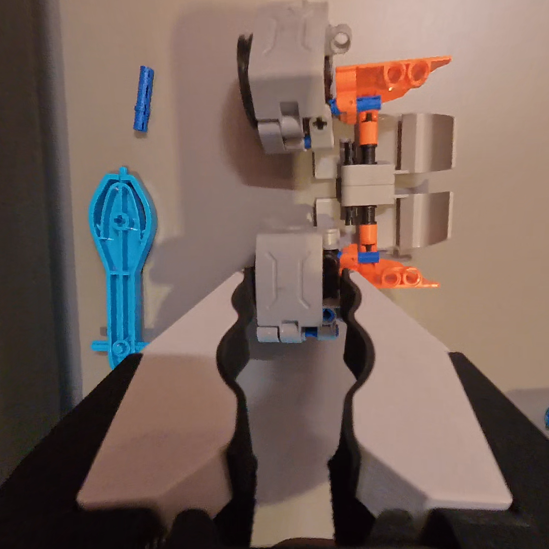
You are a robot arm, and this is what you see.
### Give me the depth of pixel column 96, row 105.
About 17.4 cm.

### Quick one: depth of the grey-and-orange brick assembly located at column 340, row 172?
About 16.1 cm.

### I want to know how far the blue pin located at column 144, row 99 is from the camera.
About 16.7 cm.

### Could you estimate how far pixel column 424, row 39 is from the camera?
About 16.6 cm.

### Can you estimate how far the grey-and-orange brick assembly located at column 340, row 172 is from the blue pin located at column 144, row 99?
About 8.4 cm.

